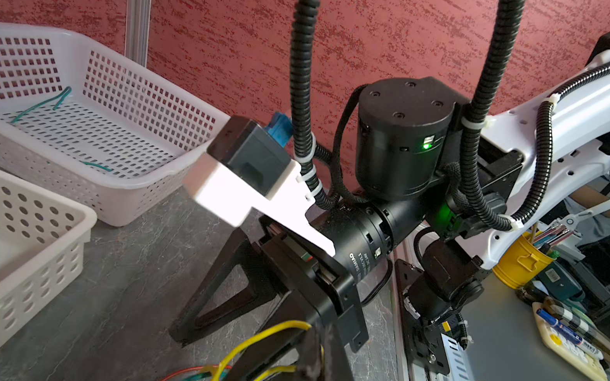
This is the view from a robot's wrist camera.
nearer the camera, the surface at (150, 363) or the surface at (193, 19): The surface at (150, 363).
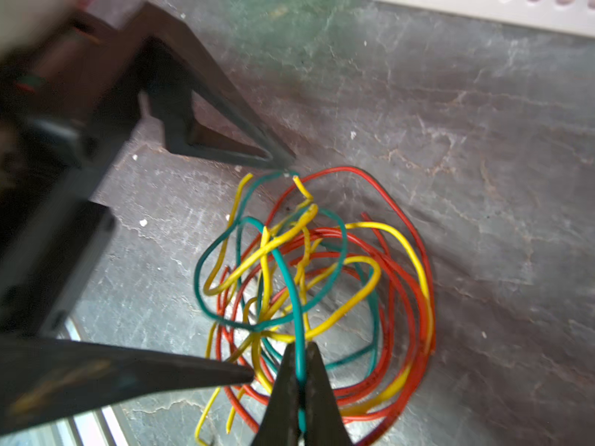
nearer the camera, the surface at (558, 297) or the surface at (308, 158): The surface at (558, 297).
